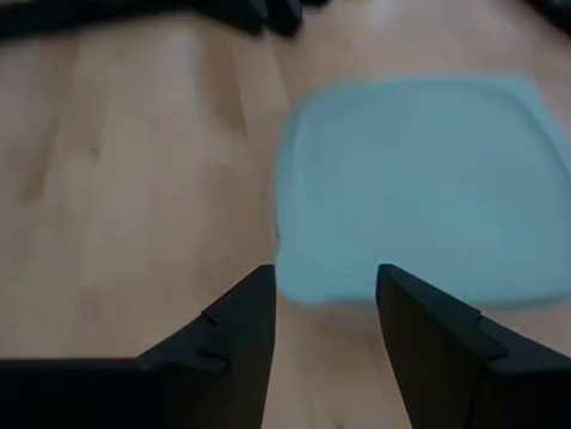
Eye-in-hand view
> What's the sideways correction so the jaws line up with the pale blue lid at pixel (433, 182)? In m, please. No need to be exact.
right: 0.06 m
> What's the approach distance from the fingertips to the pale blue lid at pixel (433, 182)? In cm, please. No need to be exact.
9 cm
